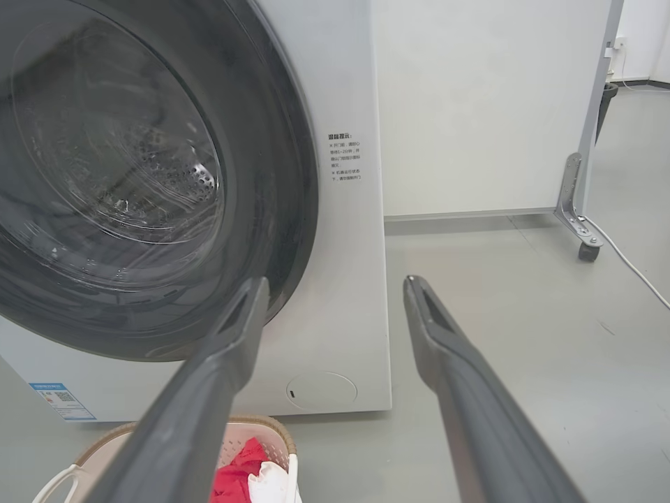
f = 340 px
Q1. What is the depth value of the surface at 0,230 in meters?
A1. 0.418 m

Q2. What is the depth value of the surface at 495,94 in meters?
A2. 0.870 m

Q3. What is the depth value of the surface at 417,197 in meters?
A3. 1.029 m

Q4. What is the depth value of the surface at 620,304 in meters?
A4. 0.735 m

Q5. What is the depth value of the surface at 397,88 in meters?
A5. 0.888 m

Q6. What is the depth value of the surface at 571,439 in meters?
A6. 0.497 m

Q7. Give me the range from the camera to the surface at 612,215. [meters]
A7. 1.075 m

